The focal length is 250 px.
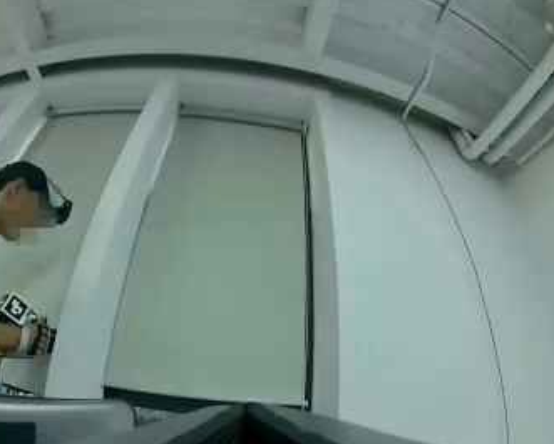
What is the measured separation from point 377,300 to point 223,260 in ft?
1.880

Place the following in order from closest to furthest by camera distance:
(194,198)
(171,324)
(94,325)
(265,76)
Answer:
(94,325), (171,324), (194,198), (265,76)

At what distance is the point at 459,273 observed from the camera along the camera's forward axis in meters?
0.963

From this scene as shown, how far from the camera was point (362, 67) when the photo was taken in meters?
1.298

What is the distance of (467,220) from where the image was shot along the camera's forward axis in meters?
1.169

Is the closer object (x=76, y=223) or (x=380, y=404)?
(x=380, y=404)

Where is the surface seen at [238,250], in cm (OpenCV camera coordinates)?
(-15.0, 10.9, 98.1)

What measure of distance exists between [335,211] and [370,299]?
13.25 inches

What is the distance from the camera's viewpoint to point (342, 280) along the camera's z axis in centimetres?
79.0

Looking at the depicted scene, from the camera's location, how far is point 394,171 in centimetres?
119.3

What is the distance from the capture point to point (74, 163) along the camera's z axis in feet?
3.405

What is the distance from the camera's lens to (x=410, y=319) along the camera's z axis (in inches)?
30.88

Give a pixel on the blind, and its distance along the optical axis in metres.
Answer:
(216, 260), 0.936 metres

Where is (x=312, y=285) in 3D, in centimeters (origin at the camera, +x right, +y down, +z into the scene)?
(14.3, 24.8, 97.9)

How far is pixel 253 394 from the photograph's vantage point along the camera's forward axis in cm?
70.7

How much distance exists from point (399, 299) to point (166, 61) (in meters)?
1.620

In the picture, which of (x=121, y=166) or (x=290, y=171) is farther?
(x=290, y=171)

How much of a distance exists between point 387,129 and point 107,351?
1676 mm
